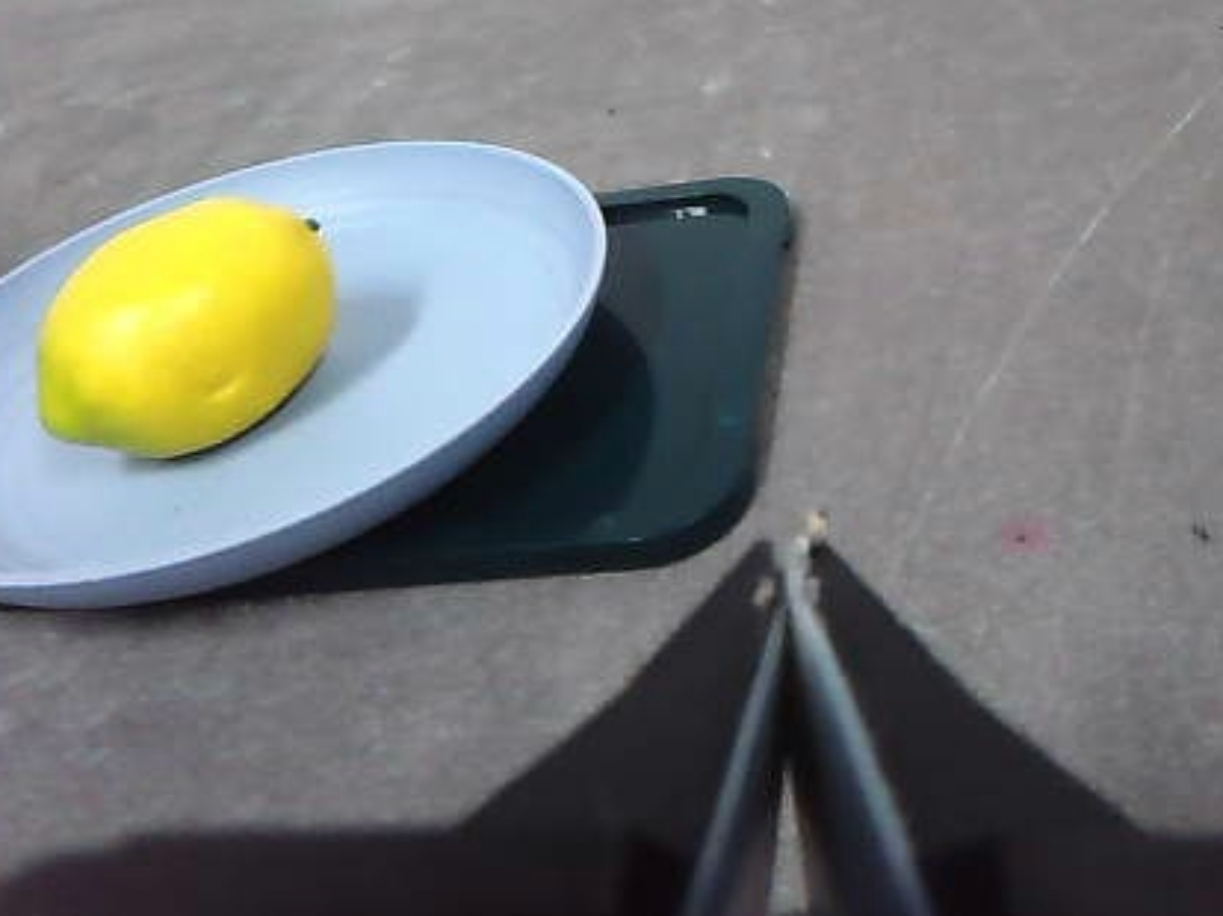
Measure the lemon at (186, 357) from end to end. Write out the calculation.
Actual span ≈ 6.5 cm
Edge pixels: (186, 205), (186, 456)
Span in pixels = 456 - 205 = 251 px
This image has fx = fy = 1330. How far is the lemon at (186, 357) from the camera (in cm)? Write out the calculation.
Depth = focal length · actual span / span in pixels = 1330 · 6.5 / 251 = 34.4 cm
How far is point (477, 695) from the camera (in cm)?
27.8
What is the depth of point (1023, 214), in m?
0.391
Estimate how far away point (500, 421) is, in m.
0.309
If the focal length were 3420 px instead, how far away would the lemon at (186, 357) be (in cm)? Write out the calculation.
Depth = focal length · actual span / span in pixels = 3420 · 6.5 / 251 = 88.6 cm
